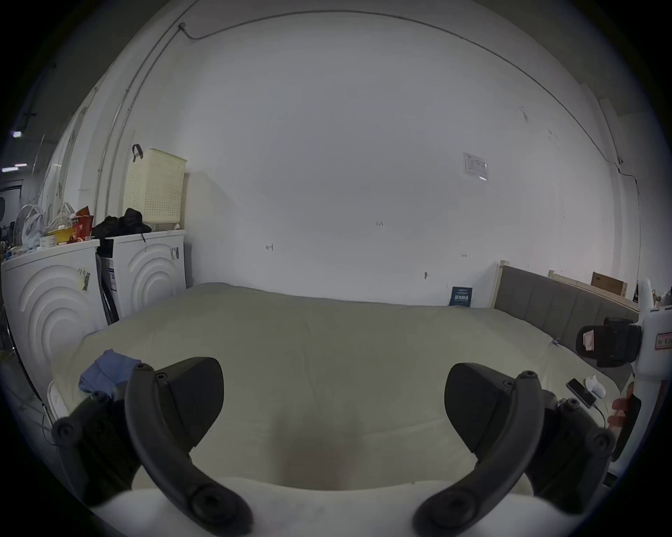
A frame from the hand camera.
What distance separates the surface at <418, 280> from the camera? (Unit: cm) About 117.9 cm.
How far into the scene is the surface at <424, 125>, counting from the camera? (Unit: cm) About 99.8 cm.
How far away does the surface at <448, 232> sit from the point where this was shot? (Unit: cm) About 112.3 cm.
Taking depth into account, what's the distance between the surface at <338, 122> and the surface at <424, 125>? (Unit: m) About 0.567 m.
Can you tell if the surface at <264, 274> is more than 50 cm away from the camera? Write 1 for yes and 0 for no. 1
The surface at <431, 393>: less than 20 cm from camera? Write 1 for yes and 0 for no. 0
